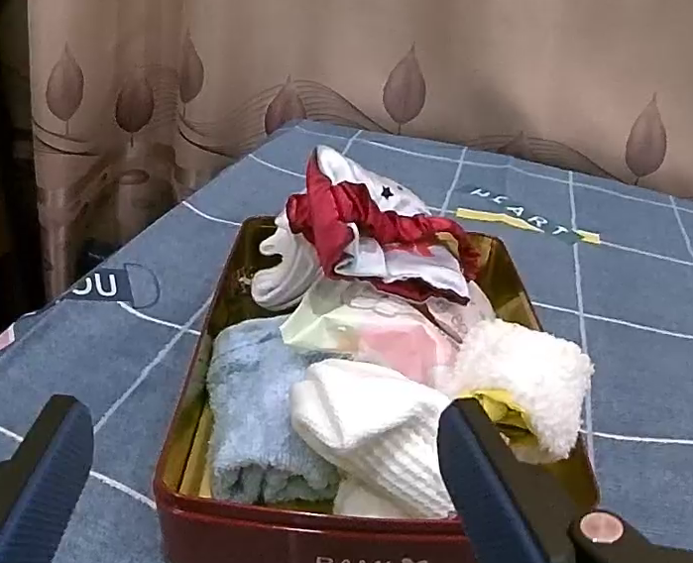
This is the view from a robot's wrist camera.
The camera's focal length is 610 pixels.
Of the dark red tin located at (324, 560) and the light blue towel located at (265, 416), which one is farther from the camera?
The light blue towel, it's more distant.
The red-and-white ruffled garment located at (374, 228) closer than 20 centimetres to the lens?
no
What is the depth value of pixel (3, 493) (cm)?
7.5 centimetres.
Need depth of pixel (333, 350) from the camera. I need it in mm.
The depth is 273 millimetres.
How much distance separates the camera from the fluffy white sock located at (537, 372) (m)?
Approximately 0.233 metres.
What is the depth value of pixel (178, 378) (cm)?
Close to 32.6 centimetres.
